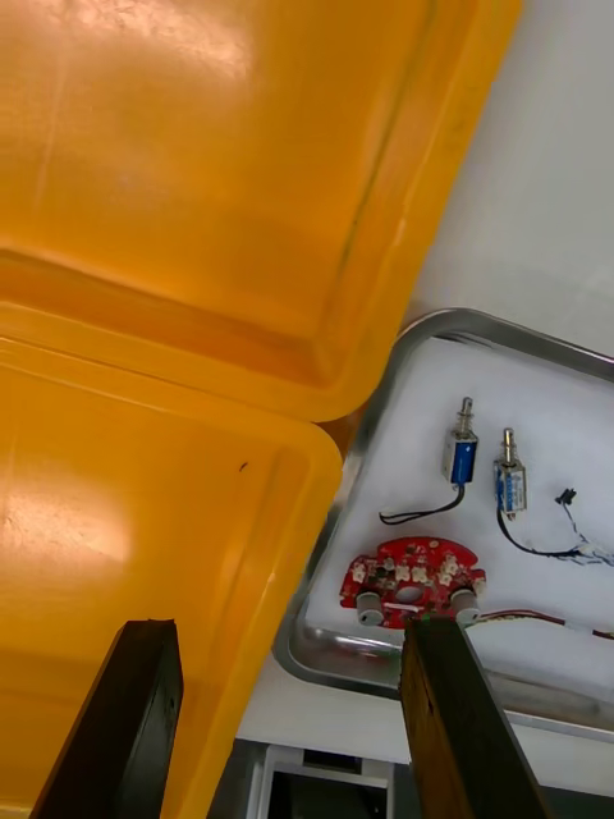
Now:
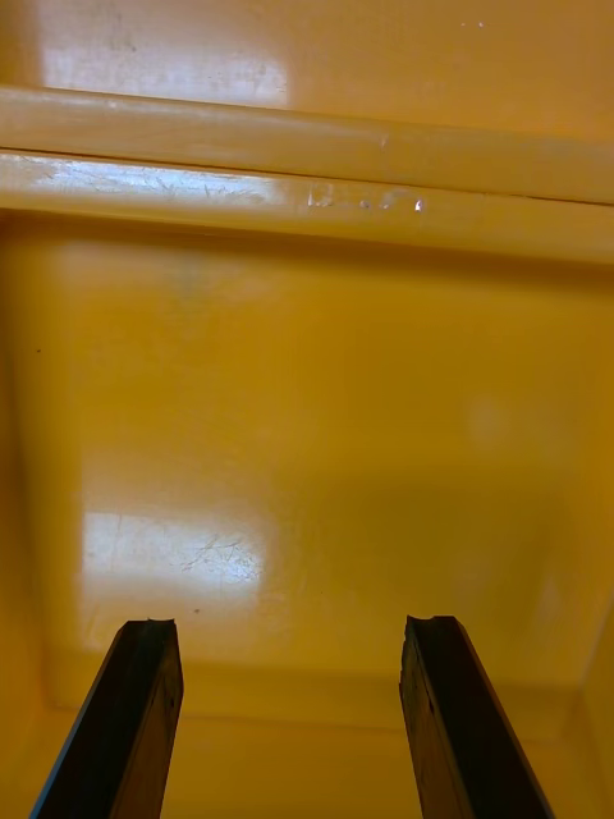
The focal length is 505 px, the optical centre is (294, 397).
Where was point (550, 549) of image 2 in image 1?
[171, 576]
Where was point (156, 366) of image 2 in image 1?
out of view
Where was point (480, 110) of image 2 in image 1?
[110, 256]
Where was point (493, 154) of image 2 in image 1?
[20, 318]
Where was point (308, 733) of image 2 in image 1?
out of view
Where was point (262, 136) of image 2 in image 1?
out of view
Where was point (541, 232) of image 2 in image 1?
[57, 372]
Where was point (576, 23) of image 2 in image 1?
[178, 215]
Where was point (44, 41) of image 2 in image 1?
out of view
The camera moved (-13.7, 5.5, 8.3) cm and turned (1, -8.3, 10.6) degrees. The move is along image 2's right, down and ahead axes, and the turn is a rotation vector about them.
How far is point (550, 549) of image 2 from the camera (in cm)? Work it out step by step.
In image 1: (171, 576)
Lens distortion: small
With the camera's turn undone = (171, 576) rotated by (-1, 8.3, -10.6) degrees = (280, 595)
Parallax in x = 280 - 550 = -270 px
Pixels from centre = 280 - 294 = -14 px
Depth = (focal length · move right - pixels from centre · move ahead) / parallax = (505 · (-13.7) - (-14) · 8.3) / (-270) = (-6918.5 - (-116.2)) / (-270) = -6802.3 / (-270) = 25.2 cm
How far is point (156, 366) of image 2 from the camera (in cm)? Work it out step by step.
In image 1: out of view, so can't triangulate
Depth ≈ 21.9 cm
